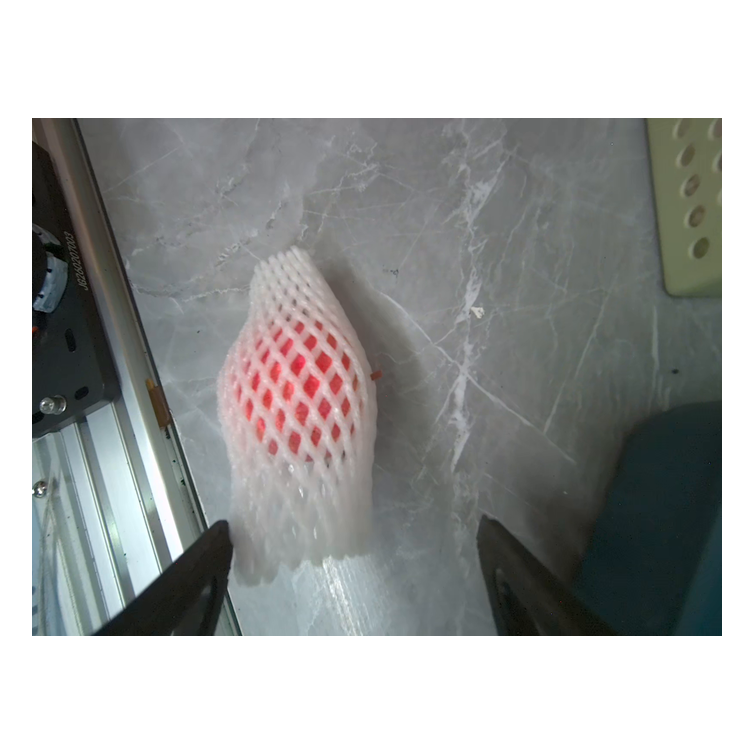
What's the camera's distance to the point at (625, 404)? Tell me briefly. 167 mm.
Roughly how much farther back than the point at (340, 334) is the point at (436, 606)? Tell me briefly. Around 33 mm, I think.
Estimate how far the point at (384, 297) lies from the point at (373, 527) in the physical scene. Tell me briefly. ~125 mm
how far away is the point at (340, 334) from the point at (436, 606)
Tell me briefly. ~146 mm
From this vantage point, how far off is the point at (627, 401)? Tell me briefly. 167 mm from the camera.
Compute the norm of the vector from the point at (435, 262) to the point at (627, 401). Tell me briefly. Just about 126 mm.
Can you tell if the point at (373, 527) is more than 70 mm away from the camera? yep
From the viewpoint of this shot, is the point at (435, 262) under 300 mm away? yep
